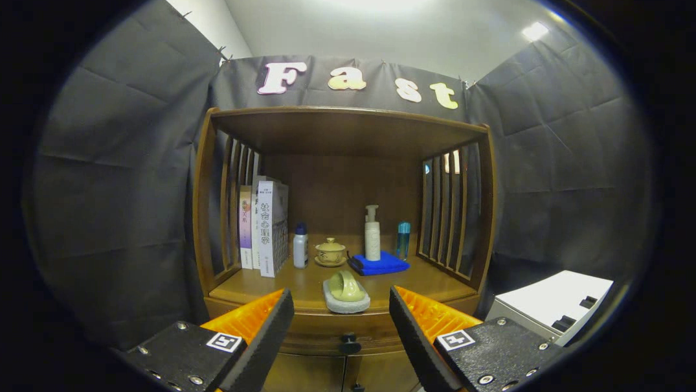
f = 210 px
Along the camera's viewing axis, the closed drawer at pixel 333,335 is 12.1 inches out.
Along the camera's viewing axis, the countertop at pixel 301,283 is 16.6 inches out.
Along the camera's viewing axis, the wooden cabinet at pixel 344,218 is 26.4 inches out.
Along the camera's viewing axis, pixel 270,157 is 25.8 inches out.
Along the camera's viewing axis, pixel 467,319 is 3.2 inches out.
